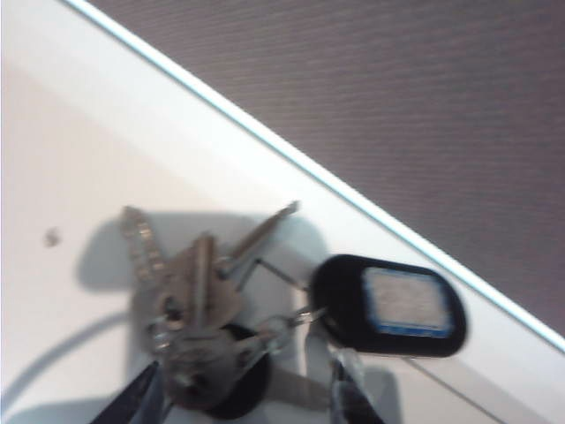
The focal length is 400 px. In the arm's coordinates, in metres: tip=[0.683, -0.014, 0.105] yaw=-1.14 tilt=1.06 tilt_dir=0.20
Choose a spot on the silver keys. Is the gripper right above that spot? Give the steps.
Silver keys: pixel (199, 292)
Spot straight below the gripper: (221, 375)
Offset right in the picture ≈ -0.008 m
Offset up in the picture ≈ 0.027 m
Picture right, in the arm's axes = (cos(yaw), sin(yaw)) = (cos(-1.14), sin(-1.14)) = (0.418, -0.909)
Picture up, in the arm's axes = (-sin(yaw), cos(yaw)) = (0.909, 0.418)
Move = offset right × picture right + offset up × picture up = -0.008 × (0.418, -0.909) + 0.027 × (0.909, 0.418) = (0.021, 0.019) m
Target = tip + move = (0.683, -0.014) + (0.021, 0.019) = (0.704, 0.005) m
Length of the move = √(0.021² + 0.019²) = 0.028 m
Lined up (within 0.02 m)? 0.028 ≥ 0.02, so no
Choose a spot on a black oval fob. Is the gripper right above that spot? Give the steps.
Black oval fob: pixel (393, 305)
Spot straight below the gripper: (221, 375)
Offset right in the picture ≈ 0.062 m
Offset up in the picture ≈ 0.028 m
Picture right, in the arm's axes = (cos(yaw), sin(yaw)) = (cos(-1.14), sin(-1.14)) = (0.418, -0.909)
Picture up, in the arm's axes = (-sin(yaw), cos(yaw)) = (0.909, 0.418)
Move = offset right × picture right + offset up × picture up = 0.062 × (0.418, -0.909) + 0.028 × (0.909, 0.418) = (0.051, -0.045) m
Target = tip + move = (0.683, -0.014) + (0.051, -0.045) = (0.734, -0.059) m
Length of the move = √(0.051² + (-0.045)²) = 0.068 m
Lined up (within 0.02 m)? 0.068 ≥ 0.02, so no
